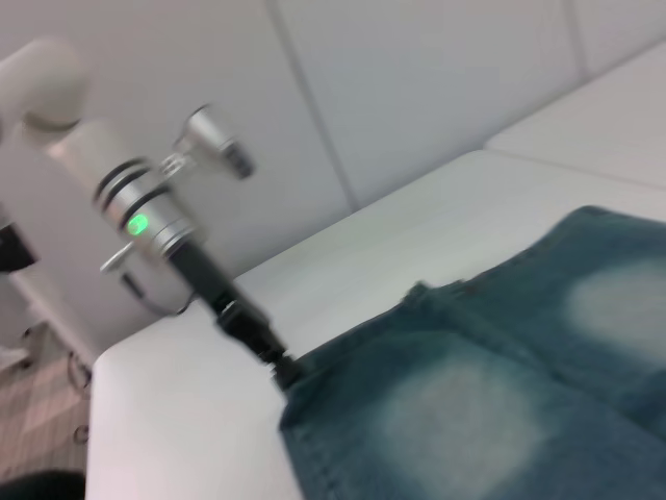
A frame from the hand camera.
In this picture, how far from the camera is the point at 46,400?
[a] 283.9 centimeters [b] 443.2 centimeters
[a]
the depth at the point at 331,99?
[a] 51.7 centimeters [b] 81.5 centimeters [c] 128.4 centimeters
[b]
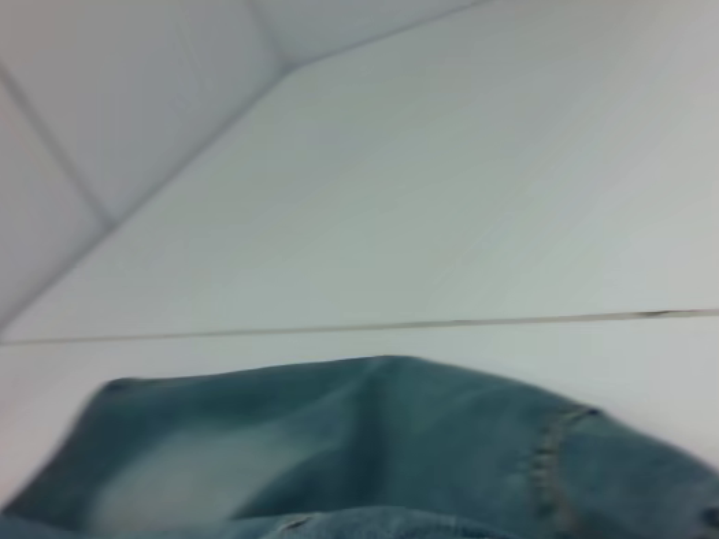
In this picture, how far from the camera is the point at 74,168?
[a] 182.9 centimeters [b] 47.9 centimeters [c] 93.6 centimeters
[c]
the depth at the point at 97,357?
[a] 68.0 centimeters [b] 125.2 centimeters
[a]
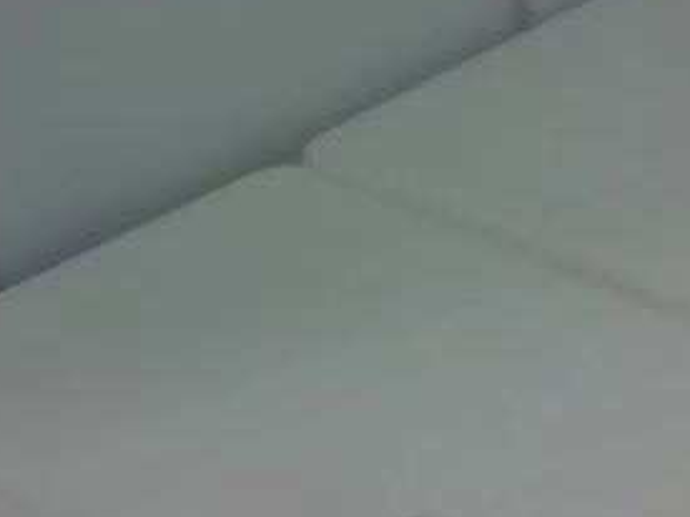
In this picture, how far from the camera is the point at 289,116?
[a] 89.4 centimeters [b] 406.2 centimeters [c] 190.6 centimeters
[a]
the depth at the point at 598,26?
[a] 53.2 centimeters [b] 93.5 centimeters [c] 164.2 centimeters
[b]
